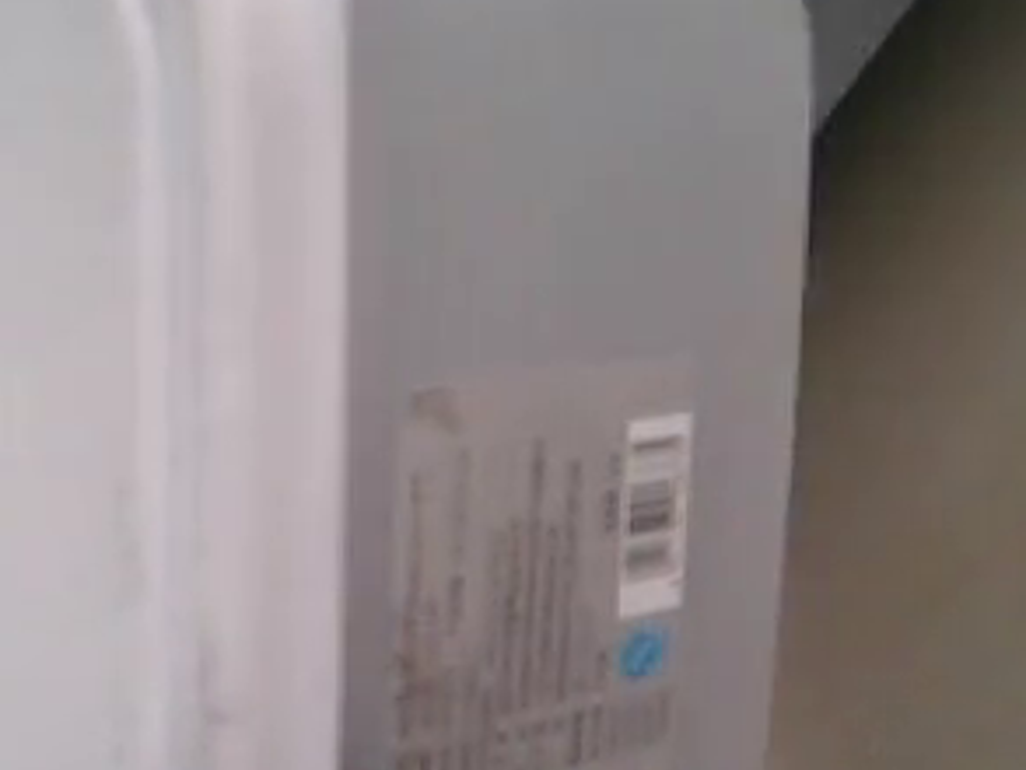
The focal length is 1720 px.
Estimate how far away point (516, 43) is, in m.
0.12
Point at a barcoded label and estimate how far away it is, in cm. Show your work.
Position in the image: (656, 484)
Endpoints: (647, 615), (660, 416)
Apparent size = √((660 − 647)² + (615 − 416)²) = 199 px
True size ≈ 1.6 cm
Depth = focal length × true size ÷ apparent size = 1720 × 1.6 ÷ 199 = 13.8 cm
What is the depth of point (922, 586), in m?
0.36
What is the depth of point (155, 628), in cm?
12.1
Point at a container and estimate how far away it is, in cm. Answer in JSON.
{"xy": [225, 274], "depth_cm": 11.0}
